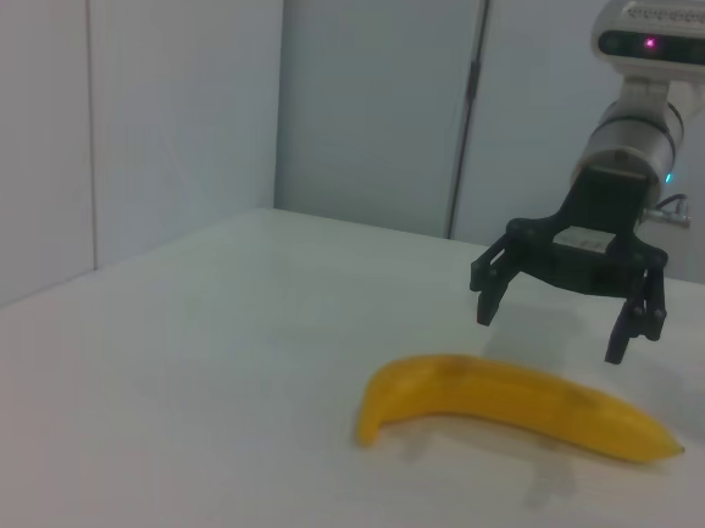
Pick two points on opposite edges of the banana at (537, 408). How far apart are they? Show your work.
Actual size: about 17.1 cm
Opposite edges: (362, 397), (648, 415)
Size in pixels = sqrt((648 - 362)^2 + (415 - 397)^2) = 287 px
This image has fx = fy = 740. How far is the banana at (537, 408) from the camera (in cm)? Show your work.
Distance from the camera = focal length * actual size / size in pixels = 740 * 17.1 / 287 = 44.1 cm
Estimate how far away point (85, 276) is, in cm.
68.7
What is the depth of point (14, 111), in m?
0.57
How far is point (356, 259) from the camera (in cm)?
79.8
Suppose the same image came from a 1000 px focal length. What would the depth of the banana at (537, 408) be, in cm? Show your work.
Distance from the camera = focal length * actual size / size in pixels = 1000 * 17.1 / 287 = 59.6 cm
